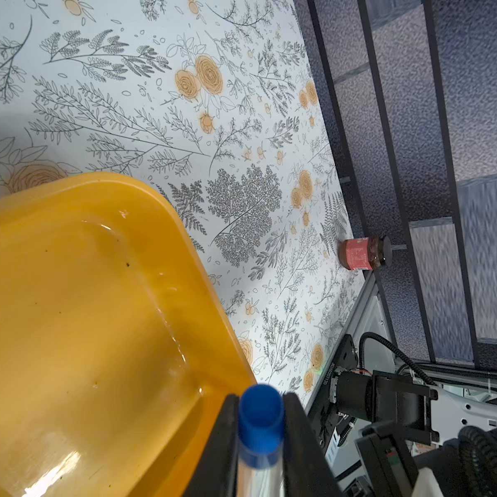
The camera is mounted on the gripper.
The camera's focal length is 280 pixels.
The blue cap at (259, 402) vs the jar at (362, 252): which one is larger in actual size?
jar

Is the jar at (362, 252) supposed to come closer to the camera or go farther from the camera to get to the blue cap at (259, 402)?
closer

Pretend the robot grabs the jar at (362, 252) and brings it to the blue cap at (259, 402). Does the gripper carry it left or right in the frame?
left

